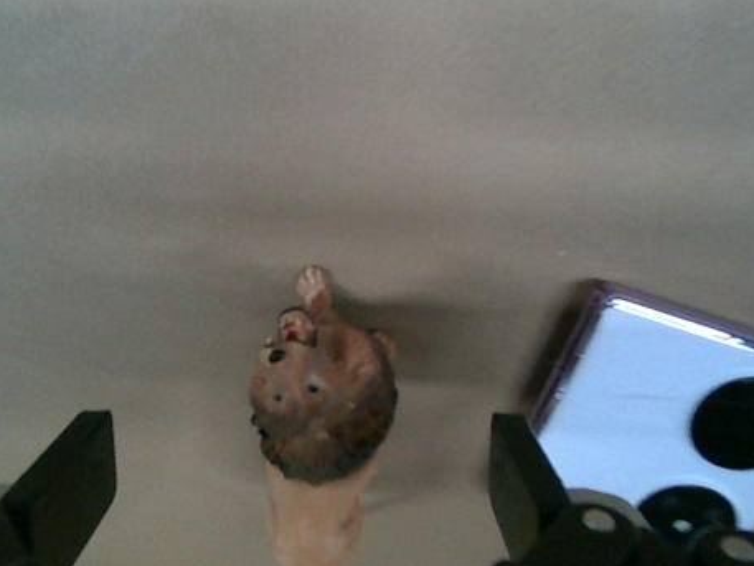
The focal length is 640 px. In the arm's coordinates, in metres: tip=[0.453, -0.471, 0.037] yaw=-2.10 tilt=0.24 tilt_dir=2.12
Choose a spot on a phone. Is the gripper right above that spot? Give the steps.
Phone: at (692, 405)
Where the gripper would land: (303, 451)
Offset right in the picture ≈ 0.107 m
Offset up in the picture ≈ -0.001 m
Picture right, in the arm's axes = (cos(yaw), sin(yaw)) = (cos(-2.10), sin(-2.10)) = (-0.505, -0.863)
Picture up, in the arm's axes = (-sin(yaw), cos(yaw)) = (0.863, -0.505)
Move = offset right × picture right + offset up × picture up = 0.107 × (-0.505, -0.863) + (-0.001) × (0.863, -0.505) = (-0.055, -0.092) m
Goal = tip + move = (0.453, -0.471) + (-0.055, -0.092) = (0.398, -0.563) m
Length of the move = √((-0.055)² + (-0.092)²) = 0.107 m
Lined up (within 0.02 m)? 0.107 ≥ 0.02, so no
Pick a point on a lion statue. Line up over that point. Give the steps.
Lion statue: at (320, 415)
Where the gripper would land: (303, 451)
Offset right in the picture ≈ 0.009 m
Offset up in the picture ≈ 0.028 m
Picture right, in the arm's axes = (cos(yaw), sin(yaw)) = (cos(-2.10), sin(-2.10)) = (-0.505, -0.863)
Picture up, in the arm's axes = (-sin(yaw), cos(yaw)) = (0.863, -0.505)
Move = offset right × picture right + offset up × picture up = 0.009 × (-0.505, -0.863) + 0.028 × (0.863, -0.505) = (0.020, -0.022) m
Goal = tip + move = (0.453, -0.471) + (0.020, -0.022) = (0.473, -0.493) m
Length of the move = √(0.020² + (-0.022)²) = 0.030 m
Lined up before the move (within 0.02 m)? 0.030 ≥ 0.02, so no
